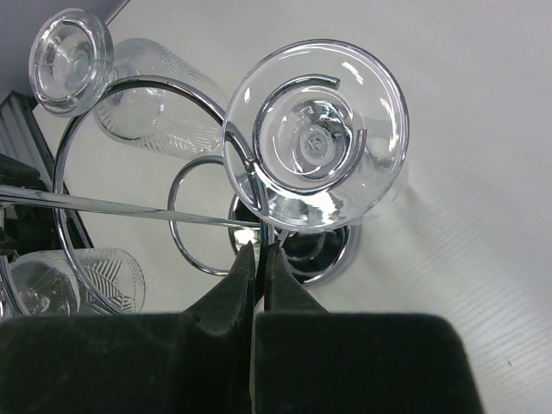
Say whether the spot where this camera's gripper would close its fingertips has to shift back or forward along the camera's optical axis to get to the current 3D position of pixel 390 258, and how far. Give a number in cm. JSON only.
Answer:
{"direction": "forward", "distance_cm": 18.9}

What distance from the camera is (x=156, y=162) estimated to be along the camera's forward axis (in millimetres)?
460

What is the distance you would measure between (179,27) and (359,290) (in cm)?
42.5

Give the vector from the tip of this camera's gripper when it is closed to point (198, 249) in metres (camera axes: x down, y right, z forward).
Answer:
(0.031, -0.092, 0.269)

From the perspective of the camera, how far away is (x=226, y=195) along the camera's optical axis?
0.41 meters

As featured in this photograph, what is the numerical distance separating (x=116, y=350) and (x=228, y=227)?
36.3 centimetres

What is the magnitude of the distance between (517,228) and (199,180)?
34.6 cm

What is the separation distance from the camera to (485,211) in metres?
0.31

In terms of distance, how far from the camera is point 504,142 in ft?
1.03

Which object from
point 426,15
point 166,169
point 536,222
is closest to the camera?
point 536,222

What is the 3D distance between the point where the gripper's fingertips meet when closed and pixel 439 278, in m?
0.24

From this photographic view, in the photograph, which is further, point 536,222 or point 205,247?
point 205,247

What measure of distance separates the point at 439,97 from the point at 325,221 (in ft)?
0.92

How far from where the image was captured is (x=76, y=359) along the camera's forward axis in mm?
31

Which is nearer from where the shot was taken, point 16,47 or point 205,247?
point 205,247

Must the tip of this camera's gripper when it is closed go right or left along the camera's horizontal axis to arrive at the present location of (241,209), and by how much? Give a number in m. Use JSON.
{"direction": "left", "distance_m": 0.036}

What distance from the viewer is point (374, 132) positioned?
123 mm

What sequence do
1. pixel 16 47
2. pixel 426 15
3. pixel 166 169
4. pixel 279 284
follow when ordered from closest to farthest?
pixel 279 284 → pixel 426 15 → pixel 166 169 → pixel 16 47

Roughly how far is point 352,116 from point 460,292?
10.28 inches

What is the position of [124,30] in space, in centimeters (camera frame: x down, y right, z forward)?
(-27.3, -23.6, 51.3)

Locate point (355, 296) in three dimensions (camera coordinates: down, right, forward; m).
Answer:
(0.089, 0.079, 0.346)

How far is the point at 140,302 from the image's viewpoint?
43.8 centimetres

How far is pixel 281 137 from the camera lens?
129 millimetres

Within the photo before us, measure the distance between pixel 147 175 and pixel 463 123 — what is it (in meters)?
0.39

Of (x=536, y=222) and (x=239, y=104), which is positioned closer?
(x=239, y=104)

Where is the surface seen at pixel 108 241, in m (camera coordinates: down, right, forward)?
(0.046, -0.241, 0.477)

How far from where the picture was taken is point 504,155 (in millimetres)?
312
